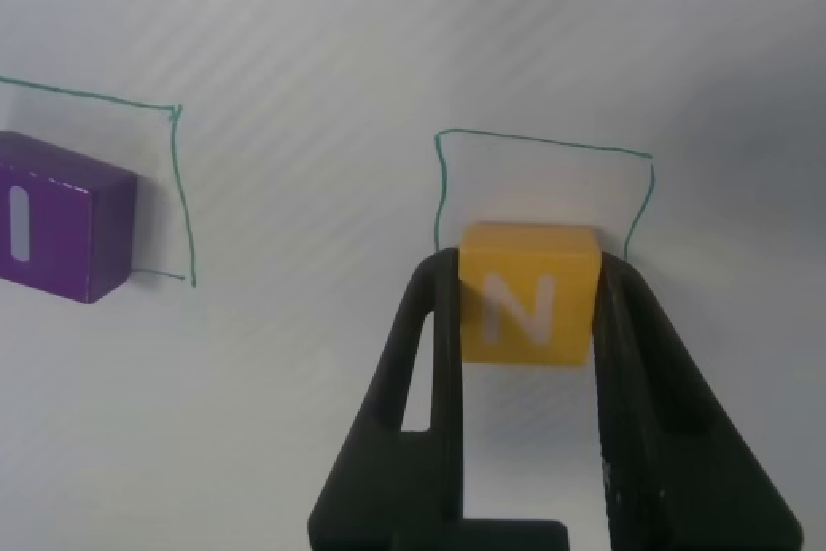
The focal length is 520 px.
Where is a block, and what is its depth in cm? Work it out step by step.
Position in the image: (58, 199)
Endpoints: (29, 285), (69, 152)
Size in the image = √((69 - 29)² + (285 - 152)²) = 139 px
Physical size ≈ 3.1 cm
Distance from the camera = focal length · physical size / size in the image = 520 · 3.1 / 139 = 11.6 cm
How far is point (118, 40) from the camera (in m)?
0.108
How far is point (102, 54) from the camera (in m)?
0.109
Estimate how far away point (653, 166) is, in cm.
11.8
